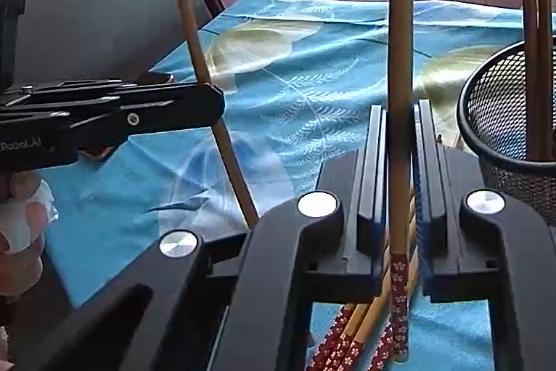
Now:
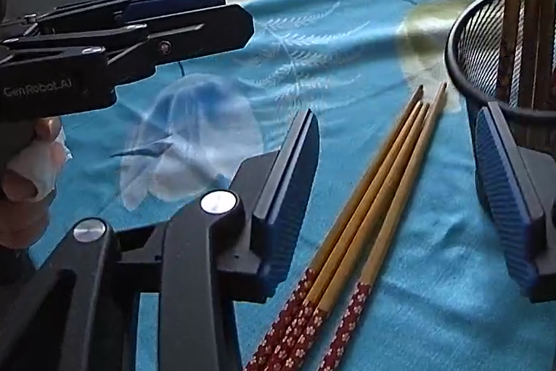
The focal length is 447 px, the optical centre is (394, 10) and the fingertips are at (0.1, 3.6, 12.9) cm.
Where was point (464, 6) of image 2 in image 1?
[475, 60]
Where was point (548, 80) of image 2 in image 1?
[551, 128]
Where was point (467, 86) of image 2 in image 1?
[475, 144]
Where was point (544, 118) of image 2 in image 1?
[547, 167]
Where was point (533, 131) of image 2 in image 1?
[534, 178]
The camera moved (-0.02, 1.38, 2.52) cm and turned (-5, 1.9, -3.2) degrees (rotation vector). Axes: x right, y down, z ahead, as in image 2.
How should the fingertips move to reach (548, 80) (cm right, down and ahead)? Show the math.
In image 1: (551, 128)
Lens distortion: too large to triangulate
Estimated depth ~ 19.7 cm
Right of the camera ~ 7.1 cm
Down from the camera ~ 3.3 cm
Offset = (right, down, depth) - fingertips = (7.1, 3.3, 19.7) - (0.1, 3.6, 12.9) = (7.0, -0.3, 6.8) cm
Between the fingers? no
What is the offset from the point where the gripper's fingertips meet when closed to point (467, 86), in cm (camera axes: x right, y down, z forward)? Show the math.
In image 1: (475, 144)
Lens distortion: too large to triangulate
Estimated depth ~ 16.3 cm
Right of the camera = (x - centre x) * depth / focal length = (467 - 394) * 16.3 / 447 = 2.7 cm
Down from the camera = (y - centre y) * depth / focal length = (86 - 10) * 16.3 / 447 = 2.8 cm
Offset = (right, down, depth) - fingertips = (2.7, 2.8, 16.3) - (0.1, 3.6, 12.9) = (2.6, -0.8, 3.4) cm
Between the fingers? no
